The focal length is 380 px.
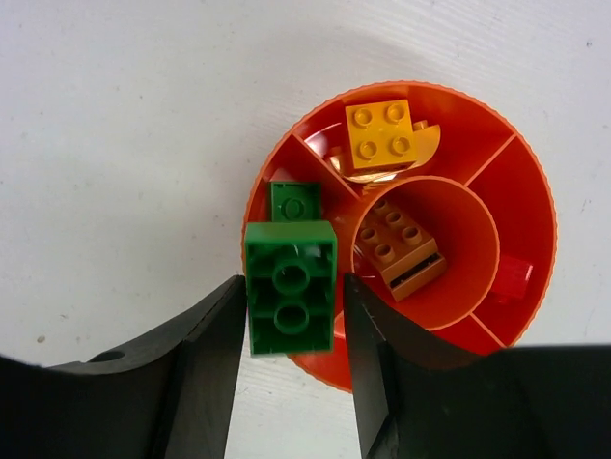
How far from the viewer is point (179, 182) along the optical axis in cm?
25.5

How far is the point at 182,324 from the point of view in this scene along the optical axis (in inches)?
3.72

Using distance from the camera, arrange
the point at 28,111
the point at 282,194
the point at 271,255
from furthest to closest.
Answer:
the point at 28,111 → the point at 282,194 → the point at 271,255

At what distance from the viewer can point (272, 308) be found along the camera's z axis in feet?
0.452

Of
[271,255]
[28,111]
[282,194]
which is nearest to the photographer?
[271,255]

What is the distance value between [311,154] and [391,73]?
129 millimetres

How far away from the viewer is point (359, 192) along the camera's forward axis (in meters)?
0.177

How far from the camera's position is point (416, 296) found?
18.7 centimetres

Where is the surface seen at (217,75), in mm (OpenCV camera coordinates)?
(-58, -101, 250)

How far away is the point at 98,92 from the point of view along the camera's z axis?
0.805 ft

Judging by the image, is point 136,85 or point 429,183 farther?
point 136,85

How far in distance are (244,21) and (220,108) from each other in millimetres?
58

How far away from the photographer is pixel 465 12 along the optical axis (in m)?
0.258

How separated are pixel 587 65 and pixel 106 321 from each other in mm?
383

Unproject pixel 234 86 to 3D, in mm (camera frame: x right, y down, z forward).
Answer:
(-47, -94, 252)

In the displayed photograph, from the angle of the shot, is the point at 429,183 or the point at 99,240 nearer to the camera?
the point at 429,183

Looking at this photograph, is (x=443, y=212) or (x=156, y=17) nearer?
(x=443, y=212)

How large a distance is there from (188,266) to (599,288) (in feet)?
1.008

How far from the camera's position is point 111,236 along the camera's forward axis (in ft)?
0.837

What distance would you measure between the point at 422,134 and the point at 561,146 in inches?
5.92

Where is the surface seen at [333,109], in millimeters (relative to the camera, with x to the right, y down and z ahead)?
(13, -55, 174)

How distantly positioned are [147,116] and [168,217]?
67 millimetres

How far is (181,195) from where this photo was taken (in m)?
0.256
